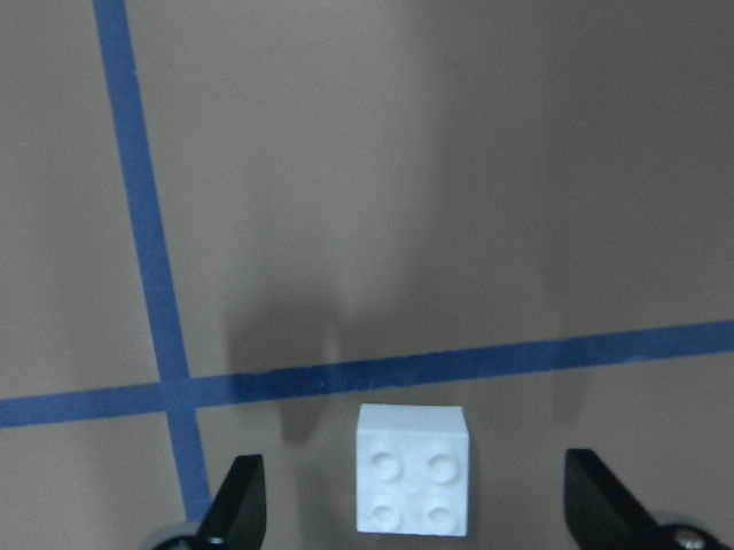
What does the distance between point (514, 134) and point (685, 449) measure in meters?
0.113

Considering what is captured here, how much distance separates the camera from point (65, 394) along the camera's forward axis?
0.176 metres

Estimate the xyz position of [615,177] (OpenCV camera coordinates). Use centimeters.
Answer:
(7.3, -3.0, 15.8)

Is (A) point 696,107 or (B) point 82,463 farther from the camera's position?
(B) point 82,463

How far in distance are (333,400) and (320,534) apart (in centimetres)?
4.7

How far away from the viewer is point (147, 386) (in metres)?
0.174

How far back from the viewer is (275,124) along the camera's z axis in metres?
0.160

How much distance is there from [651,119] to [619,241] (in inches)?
1.42

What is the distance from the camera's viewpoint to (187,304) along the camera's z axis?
16.9cm

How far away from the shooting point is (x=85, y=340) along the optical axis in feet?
0.567

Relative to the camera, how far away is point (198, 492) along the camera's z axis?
0.178 meters

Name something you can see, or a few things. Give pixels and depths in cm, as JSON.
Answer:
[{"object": "block", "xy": [413, 487], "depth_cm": 15.2}]

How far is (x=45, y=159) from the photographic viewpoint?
0.165 meters

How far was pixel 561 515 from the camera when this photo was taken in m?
0.173

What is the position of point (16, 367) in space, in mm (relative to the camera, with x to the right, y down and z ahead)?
(-117, 30, 175)

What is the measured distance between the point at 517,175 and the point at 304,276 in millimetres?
72
